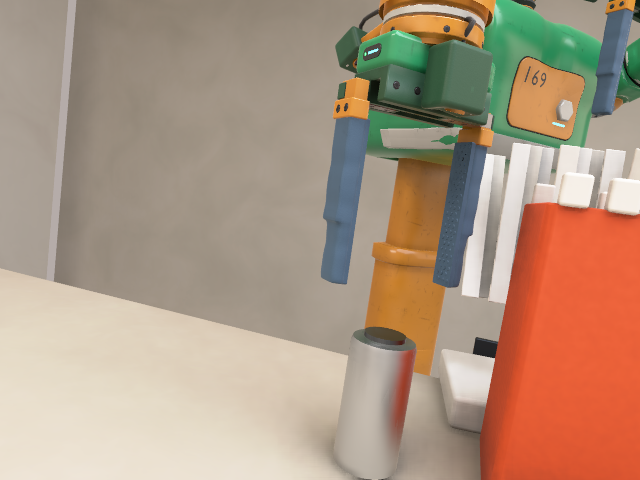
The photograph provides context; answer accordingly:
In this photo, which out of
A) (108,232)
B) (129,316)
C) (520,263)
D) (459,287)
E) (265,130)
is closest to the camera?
(520,263)

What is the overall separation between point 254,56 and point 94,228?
1357 mm

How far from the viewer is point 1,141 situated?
219.0cm

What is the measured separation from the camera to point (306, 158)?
7.666ft

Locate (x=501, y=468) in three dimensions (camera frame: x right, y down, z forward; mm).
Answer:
(100, 126, 261)

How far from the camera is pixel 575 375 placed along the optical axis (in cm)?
24.5

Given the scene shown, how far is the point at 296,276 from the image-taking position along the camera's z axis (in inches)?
94.24

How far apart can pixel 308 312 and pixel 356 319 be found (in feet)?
0.815

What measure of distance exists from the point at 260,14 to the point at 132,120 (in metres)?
0.916

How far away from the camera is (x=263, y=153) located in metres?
2.405

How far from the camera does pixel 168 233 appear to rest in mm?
2609

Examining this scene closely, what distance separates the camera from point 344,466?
30.9cm

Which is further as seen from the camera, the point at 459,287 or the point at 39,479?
the point at 459,287

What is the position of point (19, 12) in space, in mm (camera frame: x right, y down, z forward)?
(-1373, -1040, 2167)

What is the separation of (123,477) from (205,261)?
7.647ft

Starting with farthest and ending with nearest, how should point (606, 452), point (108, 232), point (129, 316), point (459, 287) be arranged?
point (108, 232) → point (459, 287) → point (129, 316) → point (606, 452)

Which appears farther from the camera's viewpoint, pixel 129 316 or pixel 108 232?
pixel 108 232

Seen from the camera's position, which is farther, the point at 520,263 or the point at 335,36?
the point at 335,36

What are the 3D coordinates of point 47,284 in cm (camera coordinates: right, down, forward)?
(-36.4, 5.9, 63.3)

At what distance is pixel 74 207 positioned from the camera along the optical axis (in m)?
2.797

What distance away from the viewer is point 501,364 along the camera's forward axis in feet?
1.037

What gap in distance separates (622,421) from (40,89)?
272.2 centimetres

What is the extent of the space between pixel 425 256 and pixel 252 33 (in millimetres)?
1959
